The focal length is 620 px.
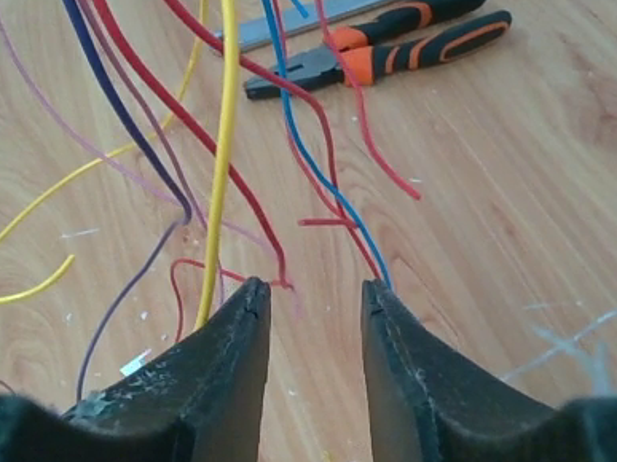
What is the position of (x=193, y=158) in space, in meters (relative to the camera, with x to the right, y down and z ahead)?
(-0.072, -0.046, 0.392)

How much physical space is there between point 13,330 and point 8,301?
0.061ft

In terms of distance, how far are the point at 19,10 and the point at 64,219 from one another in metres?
0.23

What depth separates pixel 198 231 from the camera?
1.177ft

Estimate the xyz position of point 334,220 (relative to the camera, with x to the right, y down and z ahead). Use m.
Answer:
(0.015, -0.006, 0.357)

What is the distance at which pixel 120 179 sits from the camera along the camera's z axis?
0.39m

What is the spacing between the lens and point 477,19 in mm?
428

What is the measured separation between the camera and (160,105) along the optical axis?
0.42 metres

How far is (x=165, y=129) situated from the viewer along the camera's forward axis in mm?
408

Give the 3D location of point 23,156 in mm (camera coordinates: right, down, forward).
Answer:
(-184, -48, 399)

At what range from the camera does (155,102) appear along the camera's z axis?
42.5cm

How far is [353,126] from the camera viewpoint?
404 mm

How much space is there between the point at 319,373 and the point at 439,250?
0.10 metres

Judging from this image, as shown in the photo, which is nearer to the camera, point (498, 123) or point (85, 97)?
point (498, 123)

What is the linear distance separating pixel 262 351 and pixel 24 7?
0.48m

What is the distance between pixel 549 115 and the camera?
0.40 metres

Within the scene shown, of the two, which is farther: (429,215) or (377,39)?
(377,39)

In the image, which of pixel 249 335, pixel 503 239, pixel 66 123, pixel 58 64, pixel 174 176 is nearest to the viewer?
pixel 249 335

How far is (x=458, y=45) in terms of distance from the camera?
1.389ft

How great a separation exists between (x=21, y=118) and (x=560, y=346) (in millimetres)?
366

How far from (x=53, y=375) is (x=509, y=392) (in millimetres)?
280

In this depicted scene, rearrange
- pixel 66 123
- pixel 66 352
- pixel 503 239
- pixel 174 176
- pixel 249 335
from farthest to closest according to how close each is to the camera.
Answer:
pixel 66 123
pixel 174 176
pixel 503 239
pixel 66 352
pixel 249 335

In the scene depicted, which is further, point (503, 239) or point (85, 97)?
point (85, 97)
